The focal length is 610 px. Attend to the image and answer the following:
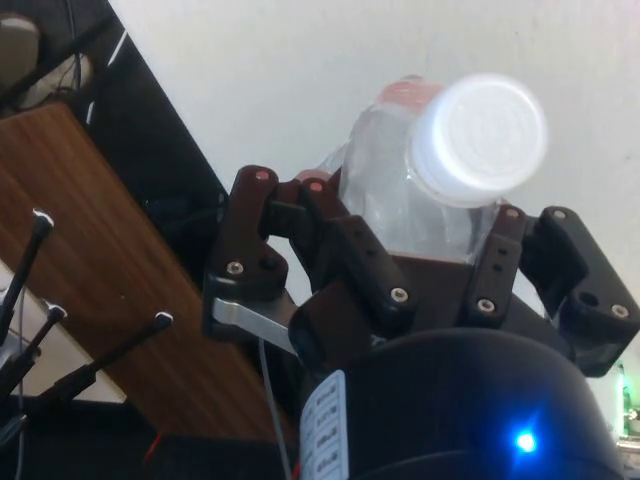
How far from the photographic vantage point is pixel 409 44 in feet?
1.867

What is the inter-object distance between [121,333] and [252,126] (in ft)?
2.144

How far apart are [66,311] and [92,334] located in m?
0.069

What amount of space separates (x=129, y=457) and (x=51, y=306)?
1.353ft

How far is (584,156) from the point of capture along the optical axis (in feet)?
1.936

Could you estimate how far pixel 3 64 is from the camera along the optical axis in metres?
1.632

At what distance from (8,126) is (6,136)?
0.023 m

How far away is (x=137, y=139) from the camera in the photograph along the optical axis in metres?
1.844

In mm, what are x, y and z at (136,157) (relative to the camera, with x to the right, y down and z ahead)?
(-573, -290, 1892)

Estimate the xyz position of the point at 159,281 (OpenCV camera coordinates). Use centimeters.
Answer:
(-27.2, 5.1, 102.2)

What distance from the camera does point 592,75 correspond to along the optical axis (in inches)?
21.08

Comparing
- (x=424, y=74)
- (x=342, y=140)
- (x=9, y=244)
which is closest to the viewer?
(x=424, y=74)

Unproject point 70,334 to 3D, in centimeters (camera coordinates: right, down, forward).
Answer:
(-51.3, 17.0, 125.1)

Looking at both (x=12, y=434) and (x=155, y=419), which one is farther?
(x=155, y=419)

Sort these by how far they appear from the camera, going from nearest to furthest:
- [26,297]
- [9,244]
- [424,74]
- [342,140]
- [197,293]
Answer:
1. [424,74]
2. [342,140]
3. [197,293]
4. [9,244]
5. [26,297]

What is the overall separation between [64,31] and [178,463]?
1.206 meters

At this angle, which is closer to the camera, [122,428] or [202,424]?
[202,424]

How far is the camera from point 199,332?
108.9 cm

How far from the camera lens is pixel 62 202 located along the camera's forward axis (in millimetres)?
960

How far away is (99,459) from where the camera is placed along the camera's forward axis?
1390 mm

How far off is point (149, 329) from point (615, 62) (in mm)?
848

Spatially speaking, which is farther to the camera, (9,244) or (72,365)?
(72,365)

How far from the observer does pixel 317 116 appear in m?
0.655
